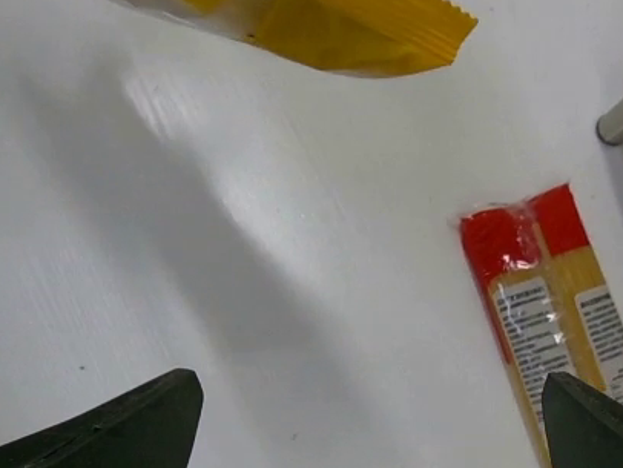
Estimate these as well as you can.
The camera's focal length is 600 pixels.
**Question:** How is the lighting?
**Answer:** The lighting is uneven, with bright glare and a broad soft shadow on the white surface.

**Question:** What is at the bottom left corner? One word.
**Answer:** Gripper

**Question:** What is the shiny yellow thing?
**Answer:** It is a plastic wrapper or packet with a crimped, zigzag end.

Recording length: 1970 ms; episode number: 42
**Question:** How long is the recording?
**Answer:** The recording is 1970 ms long.

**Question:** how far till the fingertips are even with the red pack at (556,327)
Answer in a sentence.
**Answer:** The remaining forward travel before the fingers are even with the red pack at (556,327) is 0.161 metres.

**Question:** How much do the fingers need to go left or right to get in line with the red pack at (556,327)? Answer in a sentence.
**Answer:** Taken left-right from the claw, the red pack at (556,327) is located 0.111 metres to the right.

